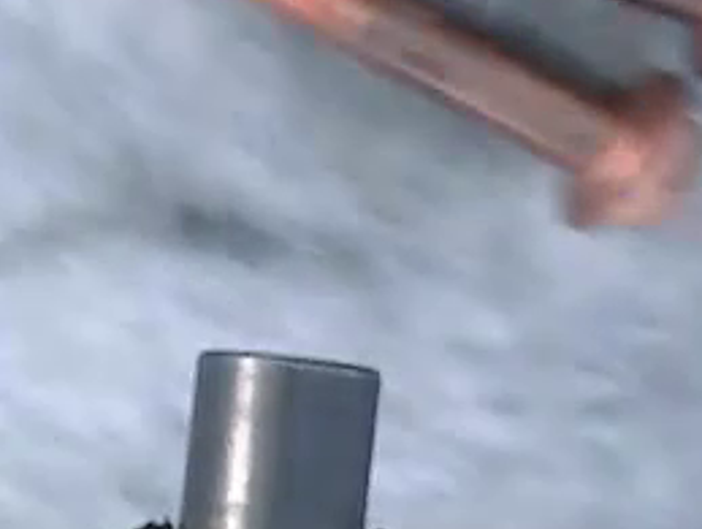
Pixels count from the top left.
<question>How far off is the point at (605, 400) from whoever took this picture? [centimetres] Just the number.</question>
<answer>17.8</answer>
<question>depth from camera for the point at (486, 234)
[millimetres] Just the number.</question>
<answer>163</answer>
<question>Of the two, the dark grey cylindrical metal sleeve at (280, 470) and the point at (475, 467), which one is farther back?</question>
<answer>point at (475, 467)</answer>
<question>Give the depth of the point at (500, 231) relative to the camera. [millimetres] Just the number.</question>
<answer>163</answer>
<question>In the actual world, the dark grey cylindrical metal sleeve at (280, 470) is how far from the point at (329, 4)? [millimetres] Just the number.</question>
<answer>53</answer>
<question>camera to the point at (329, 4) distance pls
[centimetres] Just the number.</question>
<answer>13.8</answer>
